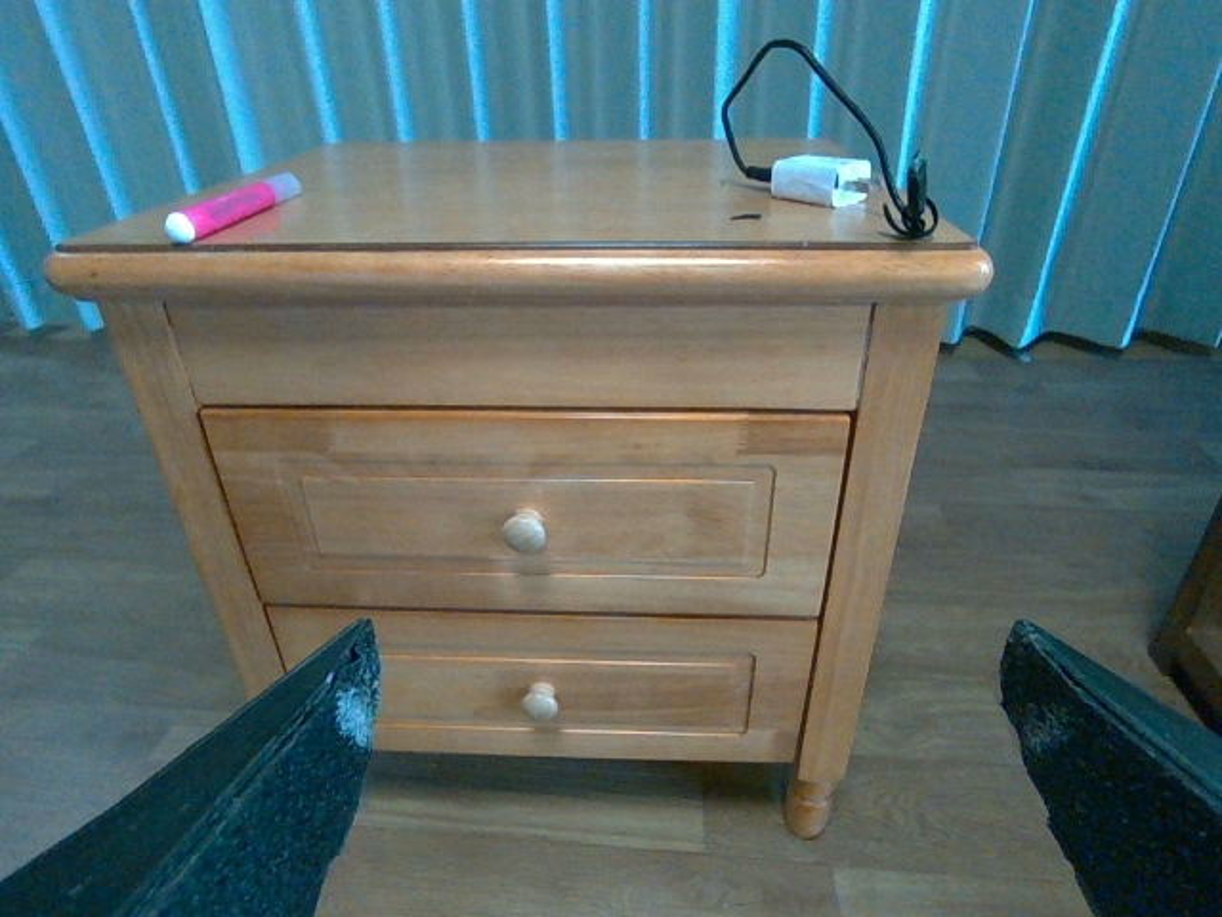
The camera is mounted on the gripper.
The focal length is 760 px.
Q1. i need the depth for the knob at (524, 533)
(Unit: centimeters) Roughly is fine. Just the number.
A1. 45

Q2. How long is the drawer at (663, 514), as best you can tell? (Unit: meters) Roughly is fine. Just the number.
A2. 0.37

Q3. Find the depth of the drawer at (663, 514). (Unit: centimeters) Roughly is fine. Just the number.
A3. 46

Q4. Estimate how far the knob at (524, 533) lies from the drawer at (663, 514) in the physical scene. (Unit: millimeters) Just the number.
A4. 84

